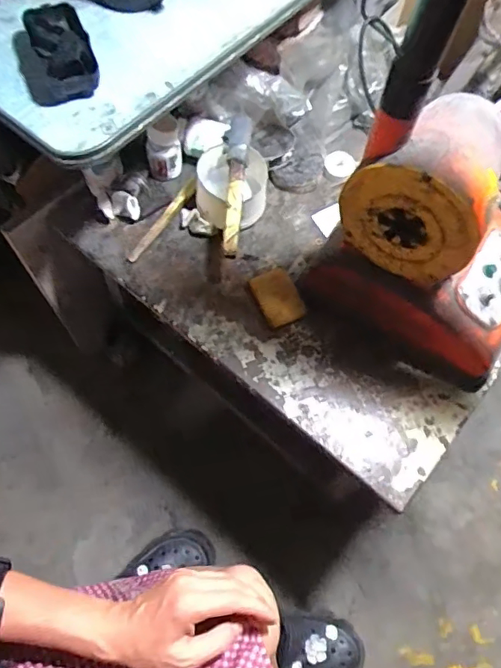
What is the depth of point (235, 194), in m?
0.61
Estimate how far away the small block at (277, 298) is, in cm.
62.5
